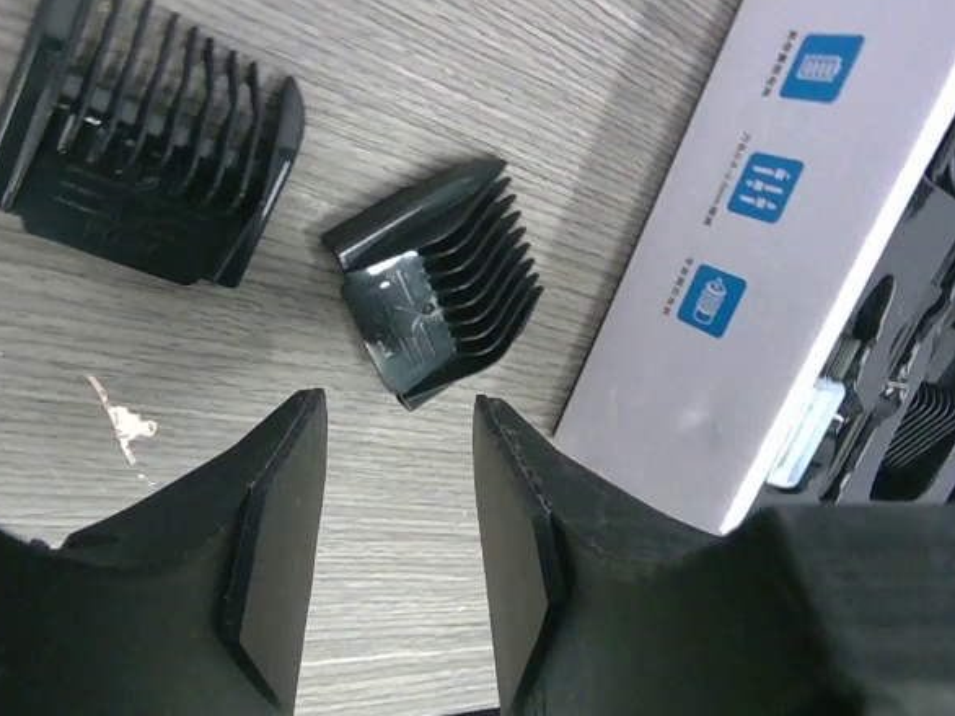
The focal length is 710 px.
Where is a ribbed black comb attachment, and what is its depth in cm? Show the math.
Position in the image: (137, 157)
Edge pixels: (101, 257), (188, 24)
Size in the image = sqrt((188 - 101)^2 + (257 - 24)^2) = 249 px
Physical size: about 4.5 cm
Depth = focal length * physical size / size in the image = 710 * 4.5 / 249 = 12.8 cm
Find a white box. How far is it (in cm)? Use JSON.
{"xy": [872, 13], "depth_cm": 15.4}
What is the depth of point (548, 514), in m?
0.08
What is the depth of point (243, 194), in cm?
13.2
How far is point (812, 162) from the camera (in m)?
0.16
